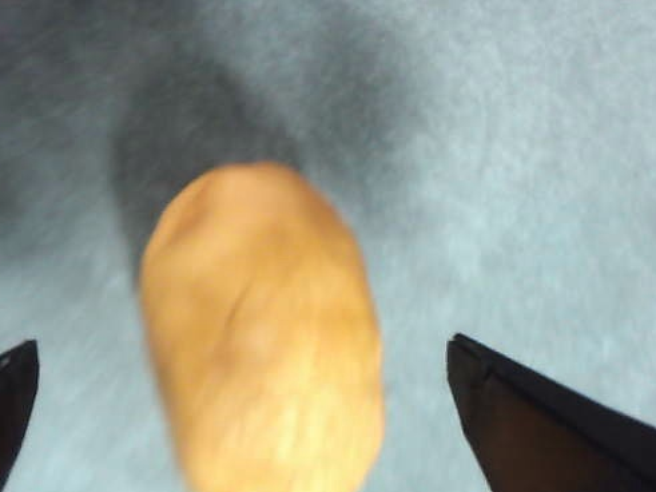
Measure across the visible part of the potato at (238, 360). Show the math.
Real size ≈ 5.2 cm
Endpoints: (156, 378), (378, 331)
Size in pixels = √((378 − 156)² + (378 − 331)²) = 227 px
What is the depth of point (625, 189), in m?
0.201
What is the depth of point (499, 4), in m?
0.188
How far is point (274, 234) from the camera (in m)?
0.130
